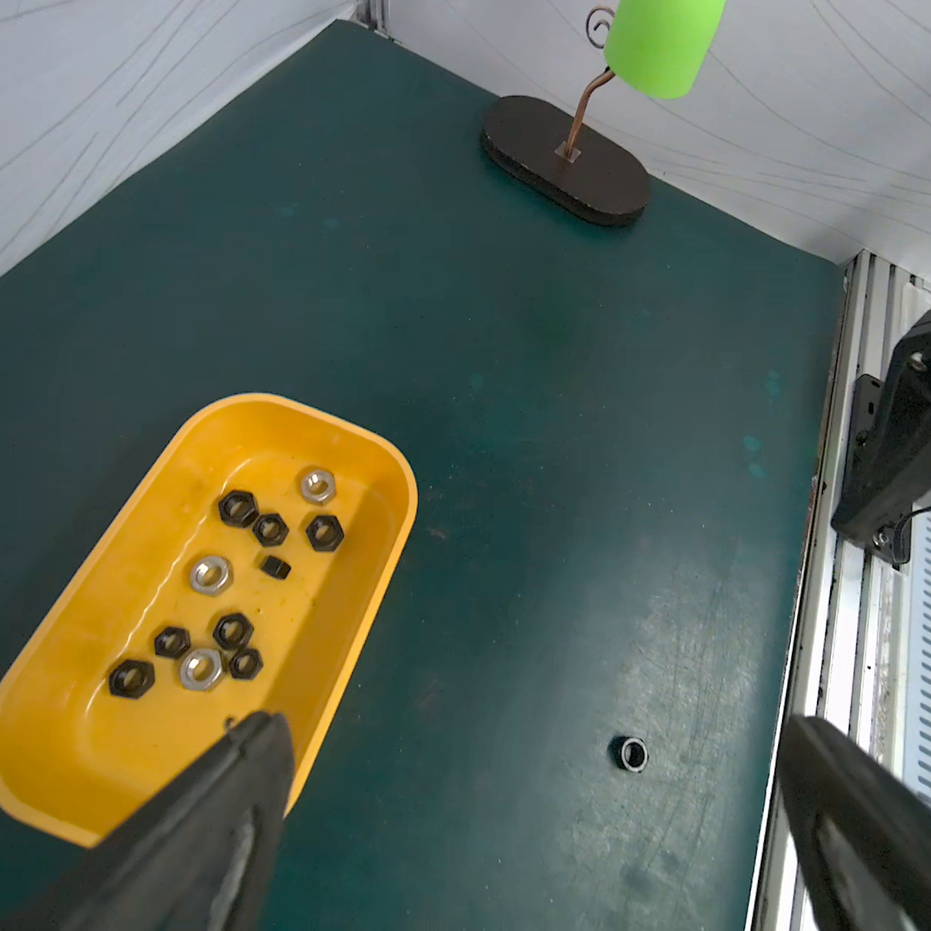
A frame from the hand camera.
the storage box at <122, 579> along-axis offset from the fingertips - 19 centimeters
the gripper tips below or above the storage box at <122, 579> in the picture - below
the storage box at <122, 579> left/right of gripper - left
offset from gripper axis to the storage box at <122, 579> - left: 26 centimeters, down: 13 centimeters
